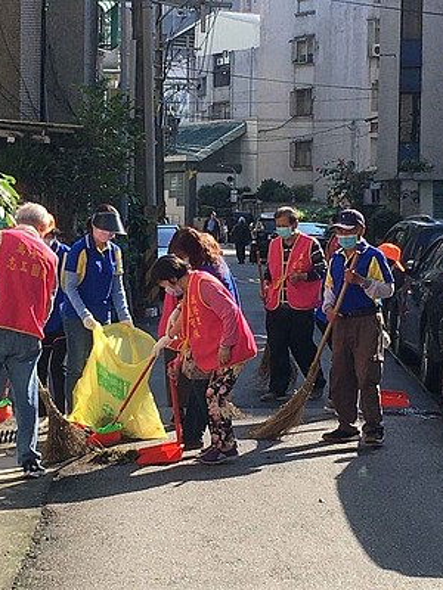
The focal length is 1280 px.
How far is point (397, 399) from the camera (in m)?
11.867
